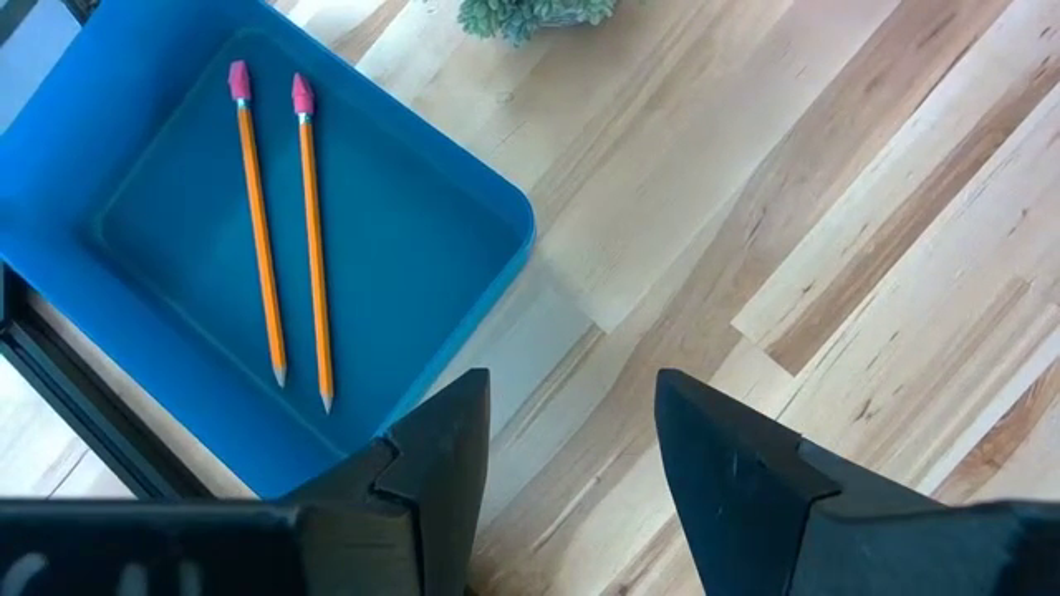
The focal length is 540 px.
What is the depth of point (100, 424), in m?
0.320
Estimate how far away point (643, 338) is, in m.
0.298
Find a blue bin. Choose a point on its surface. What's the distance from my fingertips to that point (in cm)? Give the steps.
Where the fingertips would meet: pixel (583, 396), depth ≈ 11.0 cm
Blue bin: pixel (423, 249), depth ≈ 31.5 cm
Ahead = object depth - fingertip depth = 31.5 - 11.0 = 20.5 cm
Right of the fingertips ≈ -7.5 cm
Down from the fingertips ≈ -5.0 cm
Total distance = sqrt(ahead^2 + right^2 + down^2) = sqrt(20.5^2 + (-7.5)^2 + (-5.0)^2) = 22.4 cm
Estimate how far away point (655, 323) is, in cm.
29.8
